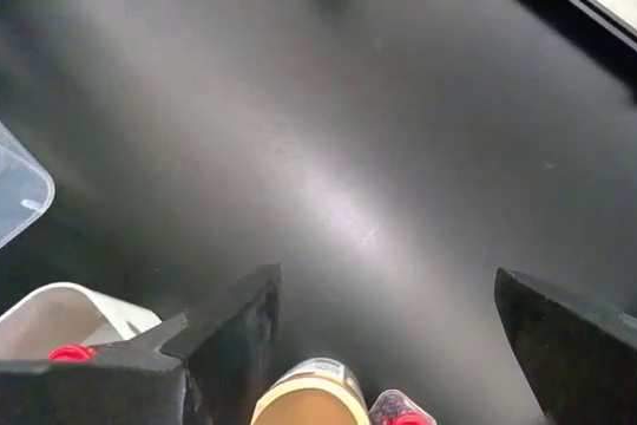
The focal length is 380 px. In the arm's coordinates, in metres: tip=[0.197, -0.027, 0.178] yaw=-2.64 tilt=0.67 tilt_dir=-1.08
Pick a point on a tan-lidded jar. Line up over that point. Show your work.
Tan-lidded jar: at (313, 405)
Going straight down, the gripper lands at: (371, 316)
Offset right in the picture ≈ -0.030 m
Offset up in the picture ≈ -0.045 m
Picture right, in the arm's axes = (cos(yaw), sin(yaw)) = (cos(-2.64), sin(-2.64)) = (-0.877, -0.481)
Picture up, in the arm's axes = (-sin(yaw), cos(yaw)) = (0.481, -0.877)
Move = offset right * picture right + offset up * picture up = -0.030 * (-0.877, -0.481) + (-0.045) * (0.481, -0.877) = (0.005, 0.054) m
Goal = tip + move = (0.197, -0.027) + (0.005, 0.054) = (0.202, 0.027) m
Length of the move = sqrt(0.005^2 + 0.054^2) = 0.054 m
Lined up already (within 0.02 m)? 0.054 >= 0.02, so no
